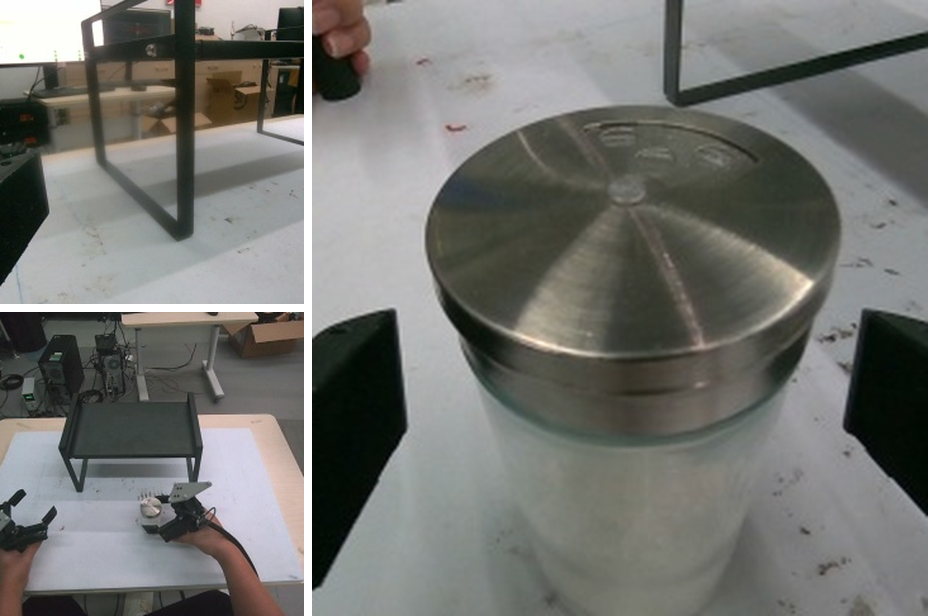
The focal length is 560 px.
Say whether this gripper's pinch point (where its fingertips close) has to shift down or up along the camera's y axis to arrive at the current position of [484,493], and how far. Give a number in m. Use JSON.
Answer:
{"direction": "down", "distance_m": 0.042}

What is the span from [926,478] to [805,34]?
13.14 inches

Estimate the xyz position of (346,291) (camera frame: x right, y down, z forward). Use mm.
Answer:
(-104, -6, 203)

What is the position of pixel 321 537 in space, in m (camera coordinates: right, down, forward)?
(-0.038, 0.029, 0.068)

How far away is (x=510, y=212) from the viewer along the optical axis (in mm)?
66

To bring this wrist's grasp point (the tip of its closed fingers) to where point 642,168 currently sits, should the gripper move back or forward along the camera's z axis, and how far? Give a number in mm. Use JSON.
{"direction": "back", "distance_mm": 41}

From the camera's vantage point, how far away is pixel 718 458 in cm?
7.1

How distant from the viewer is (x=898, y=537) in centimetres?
13.9

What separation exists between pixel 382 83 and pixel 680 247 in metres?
0.333

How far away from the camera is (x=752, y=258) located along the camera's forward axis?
59 mm

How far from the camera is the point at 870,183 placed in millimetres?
241

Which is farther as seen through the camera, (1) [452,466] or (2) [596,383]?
(1) [452,466]

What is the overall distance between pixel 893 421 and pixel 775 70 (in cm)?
26.9

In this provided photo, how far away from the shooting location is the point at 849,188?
23.8 centimetres

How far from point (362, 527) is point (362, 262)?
111 mm

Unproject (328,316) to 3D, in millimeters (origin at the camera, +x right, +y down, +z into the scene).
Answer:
(-106, 3, 194)

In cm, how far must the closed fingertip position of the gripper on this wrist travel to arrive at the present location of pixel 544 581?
6.3

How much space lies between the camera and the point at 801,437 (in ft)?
0.519

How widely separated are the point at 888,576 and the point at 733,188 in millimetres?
111

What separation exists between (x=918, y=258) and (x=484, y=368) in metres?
0.191

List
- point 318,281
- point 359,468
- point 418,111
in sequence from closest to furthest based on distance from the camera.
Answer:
point 359,468
point 318,281
point 418,111

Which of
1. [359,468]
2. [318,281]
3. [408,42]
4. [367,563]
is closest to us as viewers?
[359,468]

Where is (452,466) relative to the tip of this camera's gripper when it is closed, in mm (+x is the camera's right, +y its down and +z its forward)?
(-47, 36, 41)

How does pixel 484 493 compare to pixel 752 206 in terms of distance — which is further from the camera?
pixel 484 493

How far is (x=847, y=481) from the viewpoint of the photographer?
14.9cm

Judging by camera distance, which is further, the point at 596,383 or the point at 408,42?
the point at 408,42

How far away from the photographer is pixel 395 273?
20.9 centimetres
